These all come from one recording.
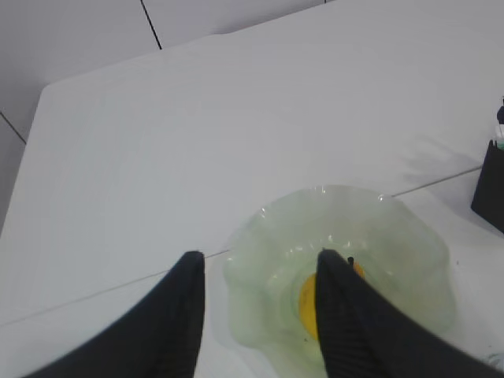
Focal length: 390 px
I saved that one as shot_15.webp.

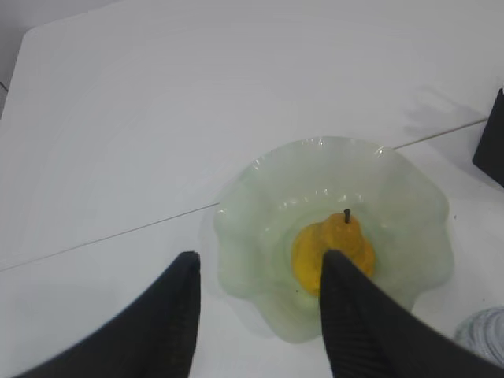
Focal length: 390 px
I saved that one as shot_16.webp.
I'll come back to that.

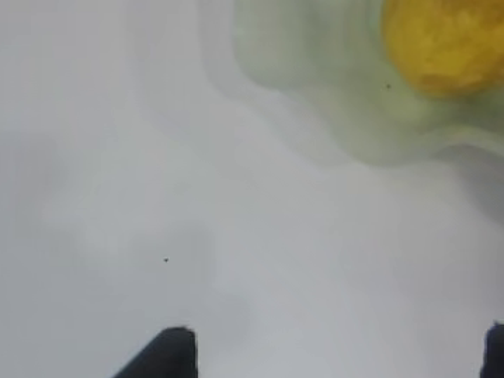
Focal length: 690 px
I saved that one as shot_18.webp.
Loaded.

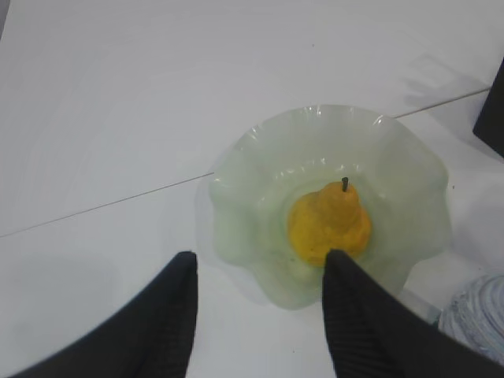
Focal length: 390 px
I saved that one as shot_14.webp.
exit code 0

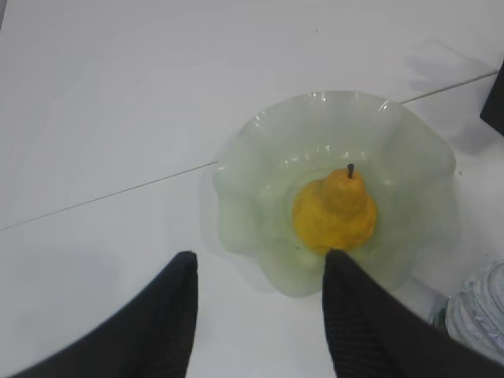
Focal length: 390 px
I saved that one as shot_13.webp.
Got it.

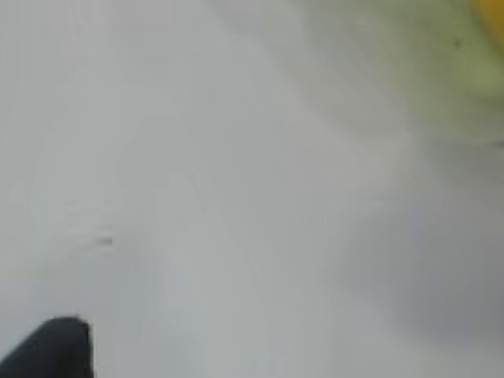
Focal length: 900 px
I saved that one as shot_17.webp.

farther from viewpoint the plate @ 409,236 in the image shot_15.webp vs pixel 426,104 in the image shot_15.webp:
pixel 426,104 in the image shot_15.webp
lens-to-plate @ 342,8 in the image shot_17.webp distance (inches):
11.2
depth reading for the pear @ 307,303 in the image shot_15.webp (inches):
14.3
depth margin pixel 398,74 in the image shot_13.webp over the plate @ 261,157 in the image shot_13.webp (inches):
2.7
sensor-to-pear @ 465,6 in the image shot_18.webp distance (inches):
10.9
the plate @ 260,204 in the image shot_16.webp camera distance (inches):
16.8
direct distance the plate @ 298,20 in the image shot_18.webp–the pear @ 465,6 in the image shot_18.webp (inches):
3.8
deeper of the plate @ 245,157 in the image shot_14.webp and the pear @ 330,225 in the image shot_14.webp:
plate
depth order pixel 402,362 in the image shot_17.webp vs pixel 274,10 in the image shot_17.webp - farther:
pixel 274,10 in the image shot_17.webp
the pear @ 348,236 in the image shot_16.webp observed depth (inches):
12.6
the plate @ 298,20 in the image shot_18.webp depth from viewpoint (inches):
13.7
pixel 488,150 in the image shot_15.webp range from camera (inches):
15.5
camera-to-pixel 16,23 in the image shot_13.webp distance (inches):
29.3
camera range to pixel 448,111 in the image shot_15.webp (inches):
23.0
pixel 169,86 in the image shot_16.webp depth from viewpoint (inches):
25.5
